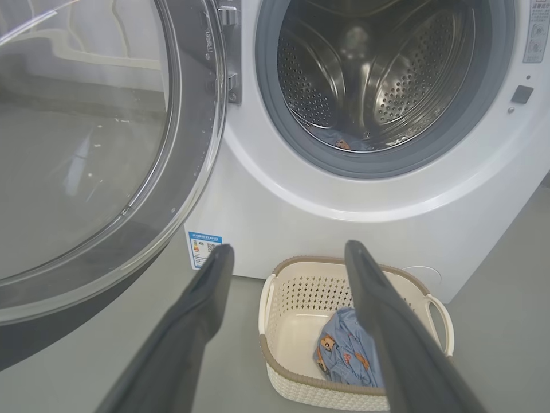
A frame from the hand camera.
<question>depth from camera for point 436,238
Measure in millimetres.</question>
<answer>Approx. 456mm.</answer>
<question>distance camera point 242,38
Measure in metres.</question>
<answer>Approx. 0.327m.</answer>
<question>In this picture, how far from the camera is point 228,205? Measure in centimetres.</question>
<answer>Approx. 47.3cm.</answer>
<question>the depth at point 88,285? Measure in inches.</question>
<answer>Approx. 6.4in.</answer>
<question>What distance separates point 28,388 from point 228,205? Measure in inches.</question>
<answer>Approx. 15.6in.</answer>
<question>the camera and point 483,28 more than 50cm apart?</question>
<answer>No.</answer>
